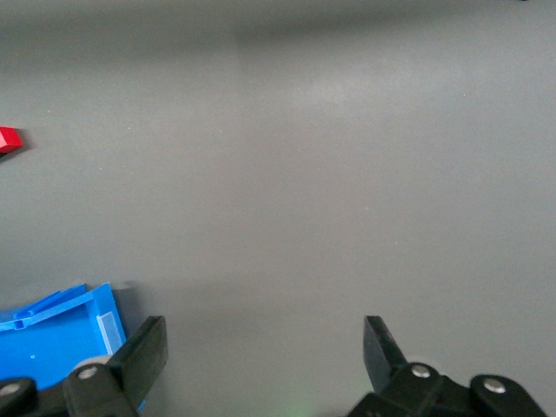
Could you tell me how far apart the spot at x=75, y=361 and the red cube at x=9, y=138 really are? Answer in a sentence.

I'd say 0.436 m.

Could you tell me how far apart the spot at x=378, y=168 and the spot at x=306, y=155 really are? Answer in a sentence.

I'd say 0.132 m.

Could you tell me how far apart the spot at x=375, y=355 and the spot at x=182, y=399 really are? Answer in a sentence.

I'd say 0.673 m.

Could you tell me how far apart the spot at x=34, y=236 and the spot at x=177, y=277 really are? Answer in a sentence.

I'd say 0.278 m.

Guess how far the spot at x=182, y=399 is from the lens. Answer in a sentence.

It's 0.669 m away.

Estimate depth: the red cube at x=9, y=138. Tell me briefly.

Roughly 0.578 m.

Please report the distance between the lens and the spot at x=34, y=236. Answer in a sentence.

I'd say 0.623 m.

